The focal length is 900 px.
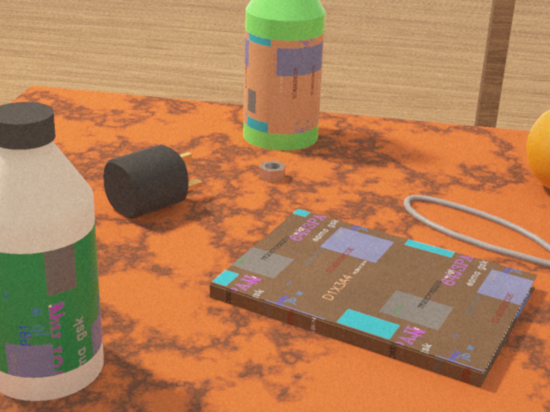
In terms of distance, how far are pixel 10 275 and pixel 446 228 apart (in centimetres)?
33.0

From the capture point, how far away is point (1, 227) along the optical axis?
42.9cm

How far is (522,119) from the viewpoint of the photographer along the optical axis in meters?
2.81

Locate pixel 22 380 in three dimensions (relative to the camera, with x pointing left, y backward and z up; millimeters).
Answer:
(130, -469, -90)

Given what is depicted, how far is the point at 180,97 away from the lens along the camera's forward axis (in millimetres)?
2877

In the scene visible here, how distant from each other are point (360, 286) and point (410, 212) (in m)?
0.13

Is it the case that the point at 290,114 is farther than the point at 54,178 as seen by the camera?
Yes

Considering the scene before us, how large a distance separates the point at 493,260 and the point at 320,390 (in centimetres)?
19.3

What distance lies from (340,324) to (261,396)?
71 millimetres

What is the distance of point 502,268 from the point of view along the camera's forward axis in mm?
593

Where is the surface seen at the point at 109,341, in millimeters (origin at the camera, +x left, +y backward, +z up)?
(96, -524, -78)

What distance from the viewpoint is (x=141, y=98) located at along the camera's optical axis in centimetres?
88.2

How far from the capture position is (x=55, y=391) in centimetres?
47.5

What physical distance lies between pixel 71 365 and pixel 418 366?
19.1cm

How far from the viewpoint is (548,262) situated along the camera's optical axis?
61.4 cm

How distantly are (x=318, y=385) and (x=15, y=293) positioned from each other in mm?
168

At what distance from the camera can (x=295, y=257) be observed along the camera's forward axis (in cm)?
59.5

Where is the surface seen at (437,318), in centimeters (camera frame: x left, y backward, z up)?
(-9.7, -53.8, -6.7)

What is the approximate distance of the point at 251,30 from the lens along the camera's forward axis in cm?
74.7
